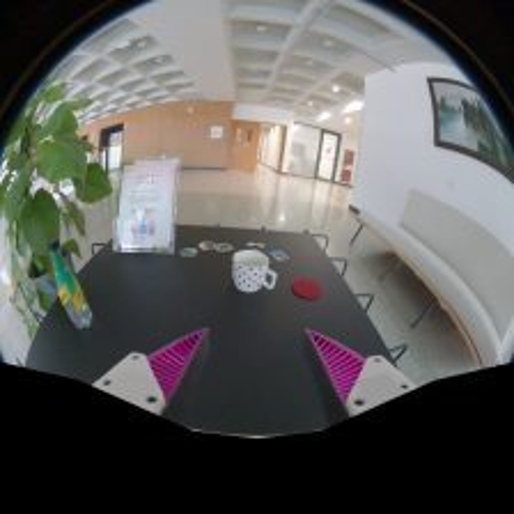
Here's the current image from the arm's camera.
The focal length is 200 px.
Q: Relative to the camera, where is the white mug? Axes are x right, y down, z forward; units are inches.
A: [-0.6, 1.7, 19.3]
